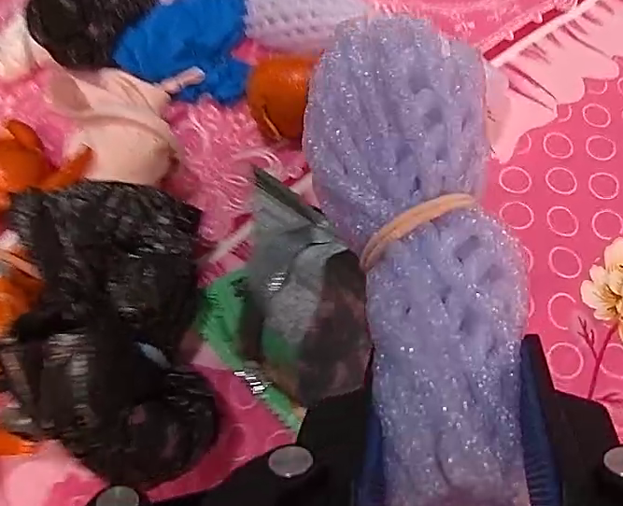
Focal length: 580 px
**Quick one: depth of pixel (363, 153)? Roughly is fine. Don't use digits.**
thirteen centimetres

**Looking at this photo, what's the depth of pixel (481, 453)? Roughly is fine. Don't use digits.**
ten centimetres

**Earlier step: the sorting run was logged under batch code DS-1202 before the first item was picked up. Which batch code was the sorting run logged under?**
The sorting run was logged under batch code DS-1202.

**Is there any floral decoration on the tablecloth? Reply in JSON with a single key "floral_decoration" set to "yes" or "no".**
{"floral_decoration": "yes"}

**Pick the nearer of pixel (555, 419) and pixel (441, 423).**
pixel (555, 419)

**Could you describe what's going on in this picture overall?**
A gripper is holding a bundle wrapped in lilac foam netting with a band around its middle, above a bright pink patterned cloth. Around it lie black plastic bundles, a shiny grey and green packet, something blue and crumpled, and several orange and pale pink items.

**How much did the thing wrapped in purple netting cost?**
The photo doesn't show a price, so I can't tell what it cost.

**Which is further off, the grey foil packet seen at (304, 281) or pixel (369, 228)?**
the grey foil packet seen at (304, 281)

